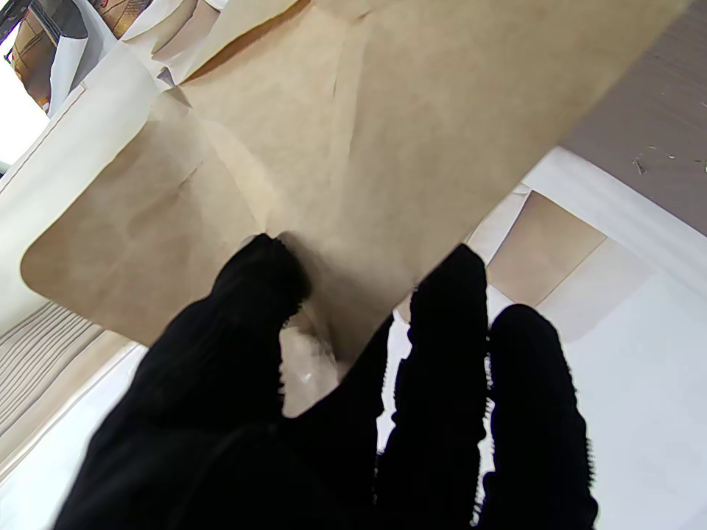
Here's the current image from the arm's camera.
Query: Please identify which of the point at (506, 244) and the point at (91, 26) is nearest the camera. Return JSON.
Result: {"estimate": "point at (506, 244)"}
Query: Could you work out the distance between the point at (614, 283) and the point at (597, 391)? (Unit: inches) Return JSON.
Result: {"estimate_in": 4.2}
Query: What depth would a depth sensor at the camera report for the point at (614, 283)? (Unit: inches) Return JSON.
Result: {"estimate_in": 16.4}
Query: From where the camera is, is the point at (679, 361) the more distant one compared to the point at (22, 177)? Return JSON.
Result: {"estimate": false}
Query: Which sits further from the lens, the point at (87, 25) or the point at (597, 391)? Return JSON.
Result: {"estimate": "point at (87, 25)"}
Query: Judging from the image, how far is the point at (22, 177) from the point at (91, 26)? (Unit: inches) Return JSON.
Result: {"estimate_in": 72.9}
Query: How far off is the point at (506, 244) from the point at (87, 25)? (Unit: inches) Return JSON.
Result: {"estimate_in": 112.7}
